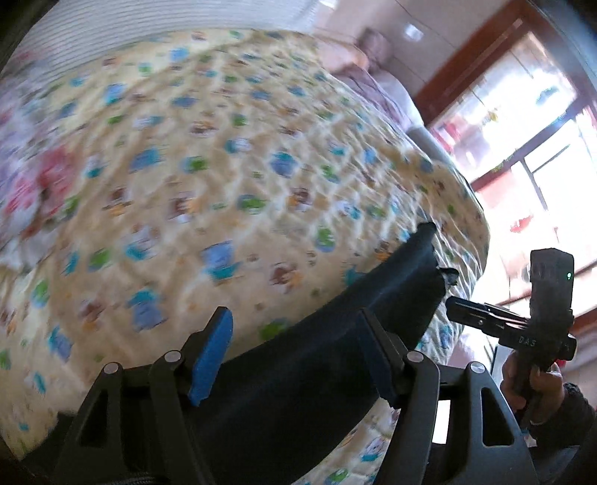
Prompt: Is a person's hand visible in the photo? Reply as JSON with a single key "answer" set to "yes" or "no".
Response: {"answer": "yes"}

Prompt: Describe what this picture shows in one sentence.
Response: A black gripper with blue finger pads reaches toward a long dark piece of cloth lying on a cream cover with a colourful print, while a hand at the right holds a black device.

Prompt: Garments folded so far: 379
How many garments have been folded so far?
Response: So far, 379 garments have been folded.

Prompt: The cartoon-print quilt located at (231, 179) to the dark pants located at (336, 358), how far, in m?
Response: around 0.192 metres

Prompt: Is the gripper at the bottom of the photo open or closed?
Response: It is open.

